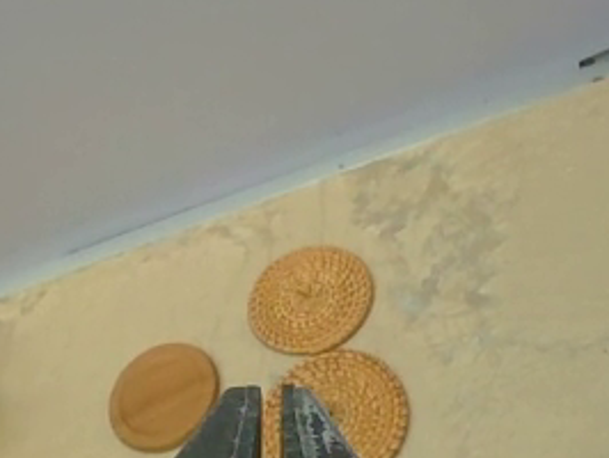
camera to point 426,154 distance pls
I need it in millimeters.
753 millimeters
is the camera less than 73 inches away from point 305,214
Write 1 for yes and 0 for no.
1
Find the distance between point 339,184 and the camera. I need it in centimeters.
76.3 centimeters
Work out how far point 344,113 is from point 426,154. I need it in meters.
0.079 meters
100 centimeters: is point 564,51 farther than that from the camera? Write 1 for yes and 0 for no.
0
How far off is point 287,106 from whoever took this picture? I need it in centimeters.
76.0 centimeters
